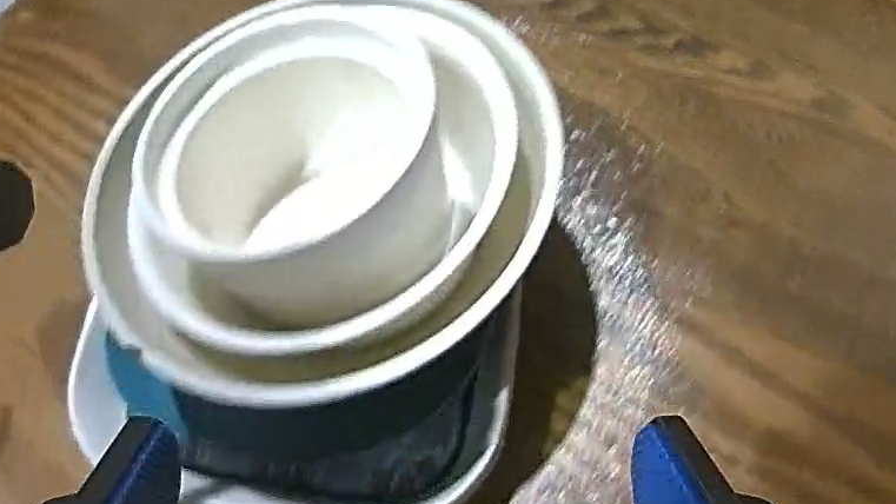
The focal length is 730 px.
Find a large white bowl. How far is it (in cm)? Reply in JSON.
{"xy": [234, 380], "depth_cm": 17.7}
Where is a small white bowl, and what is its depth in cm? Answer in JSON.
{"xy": [299, 194], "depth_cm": 23.2}
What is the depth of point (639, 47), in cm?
28.8
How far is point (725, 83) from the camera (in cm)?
27.1
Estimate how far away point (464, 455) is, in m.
0.211
